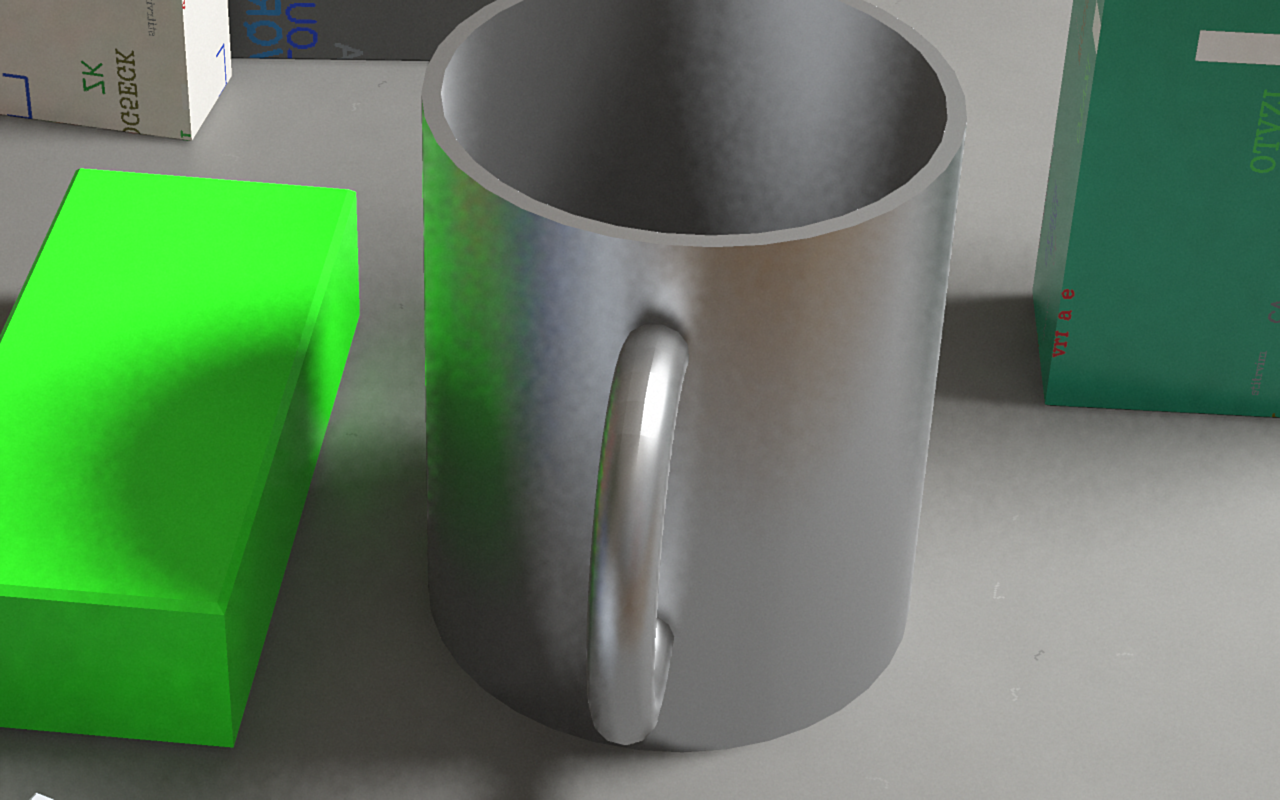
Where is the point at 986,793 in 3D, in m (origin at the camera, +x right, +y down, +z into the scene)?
(0.056, 0.064, 0.471)

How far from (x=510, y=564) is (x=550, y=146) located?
0.07m

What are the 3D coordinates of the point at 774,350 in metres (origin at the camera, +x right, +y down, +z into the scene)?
(0.020, -0.007, 0.429)

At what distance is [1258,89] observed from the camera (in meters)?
0.51

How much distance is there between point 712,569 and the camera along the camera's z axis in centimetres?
45.3

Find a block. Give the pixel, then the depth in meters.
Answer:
(163, 444), 0.486 meters

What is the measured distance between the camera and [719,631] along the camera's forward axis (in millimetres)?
461

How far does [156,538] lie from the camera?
466mm

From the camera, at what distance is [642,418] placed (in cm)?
40.8

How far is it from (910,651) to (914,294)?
0.08m

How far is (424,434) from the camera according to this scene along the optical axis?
0.54m

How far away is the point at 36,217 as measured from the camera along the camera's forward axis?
594 mm

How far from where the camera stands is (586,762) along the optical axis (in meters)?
0.47

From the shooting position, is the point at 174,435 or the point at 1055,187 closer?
the point at 174,435

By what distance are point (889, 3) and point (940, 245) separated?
0.24 m

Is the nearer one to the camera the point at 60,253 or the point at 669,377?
the point at 669,377

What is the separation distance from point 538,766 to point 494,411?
6.3cm

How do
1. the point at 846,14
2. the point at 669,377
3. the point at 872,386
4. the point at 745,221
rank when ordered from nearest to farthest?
the point at 669,377 → the point at 872,386 → the point at 846,14 → the point at 745,221
